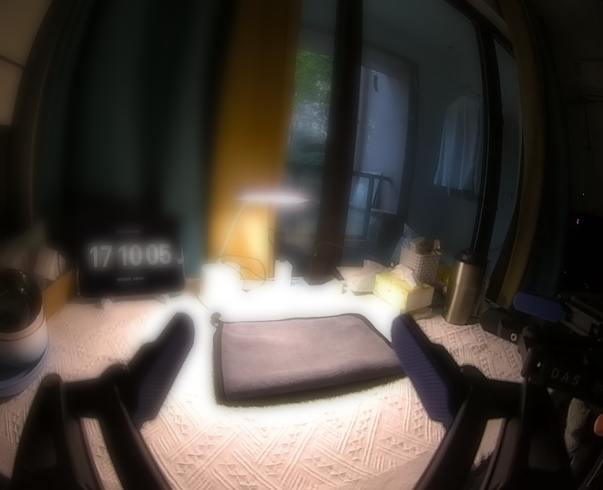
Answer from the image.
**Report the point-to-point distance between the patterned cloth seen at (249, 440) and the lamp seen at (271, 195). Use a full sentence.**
A straight line from the patterned cloth seen at (249, 440) to the lamp seen at (271, 195) would be 35.4 cm long.

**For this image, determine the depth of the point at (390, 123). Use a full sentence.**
From the lens, the point at (390, 123) is about 234.1 cm away.

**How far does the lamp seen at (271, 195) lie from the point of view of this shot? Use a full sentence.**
The camera is separated from the lamp seen at (271, 195) by 42.0 cm.

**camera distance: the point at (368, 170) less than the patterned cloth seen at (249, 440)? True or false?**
false

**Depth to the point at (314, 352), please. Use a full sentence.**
The point at (314, 352) is at a depth of 40.3 cm.

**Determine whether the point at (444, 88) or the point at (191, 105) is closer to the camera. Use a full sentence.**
Of the point at (444, 88) and the point at (191, 105), the shallower in depth is the point at (191, 105).

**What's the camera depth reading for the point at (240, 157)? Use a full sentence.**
The distance between the lens and the point at (240, 157) is 53.1 cm.

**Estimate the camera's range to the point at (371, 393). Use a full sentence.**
The camera is separated from the point at (371, 393) by 32.6 cm.

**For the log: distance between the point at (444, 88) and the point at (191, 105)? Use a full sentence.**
The direct distance between the point at (444, 88) and the point at (191, 105) works out to 205.5 cm.

